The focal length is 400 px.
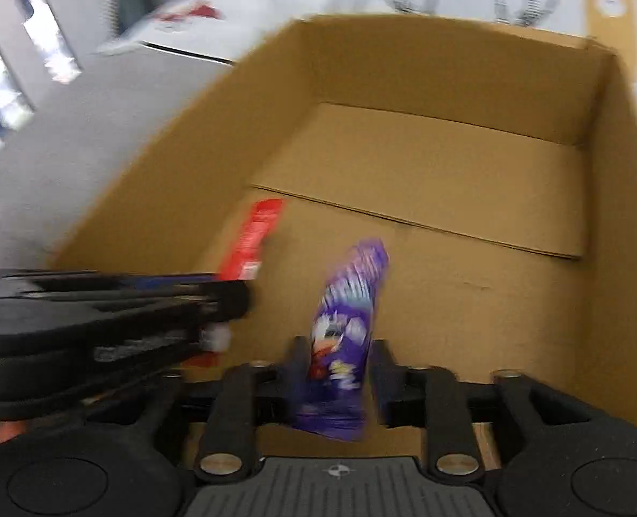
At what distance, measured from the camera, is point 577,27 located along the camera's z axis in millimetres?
287

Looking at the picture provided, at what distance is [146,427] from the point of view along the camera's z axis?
0.07 meters

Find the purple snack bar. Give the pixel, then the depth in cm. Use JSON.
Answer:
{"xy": [344, 334], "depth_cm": 13.4}

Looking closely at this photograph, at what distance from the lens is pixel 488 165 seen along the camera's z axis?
0.30 m

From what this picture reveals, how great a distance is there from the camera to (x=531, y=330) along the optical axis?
213 mm

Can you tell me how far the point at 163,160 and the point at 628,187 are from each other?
286 millimetres

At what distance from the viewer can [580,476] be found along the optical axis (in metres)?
0.05

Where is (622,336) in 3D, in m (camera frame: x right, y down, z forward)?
(0.129, 0.034, 0.133)

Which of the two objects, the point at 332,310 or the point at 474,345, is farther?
the point at 474,345

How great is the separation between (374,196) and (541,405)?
24.7cm

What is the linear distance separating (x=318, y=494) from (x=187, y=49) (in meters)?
0.36

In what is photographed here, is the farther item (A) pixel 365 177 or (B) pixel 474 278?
(A) pixel 365 177

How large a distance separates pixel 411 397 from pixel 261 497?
5.0 cm

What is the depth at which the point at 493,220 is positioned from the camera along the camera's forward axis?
0.879 feet

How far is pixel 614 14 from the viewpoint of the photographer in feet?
0.86

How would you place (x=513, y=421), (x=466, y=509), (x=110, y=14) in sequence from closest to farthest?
1. (x=466, y=509)
2. (x=513, y=421)
3. (x=110, y=14)

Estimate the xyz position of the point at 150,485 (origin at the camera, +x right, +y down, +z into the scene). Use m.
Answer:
(-0.026, 0.035, 0.051)

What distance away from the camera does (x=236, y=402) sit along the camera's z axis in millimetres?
80

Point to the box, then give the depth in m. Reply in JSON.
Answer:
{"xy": [487, 305], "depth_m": 0.232}
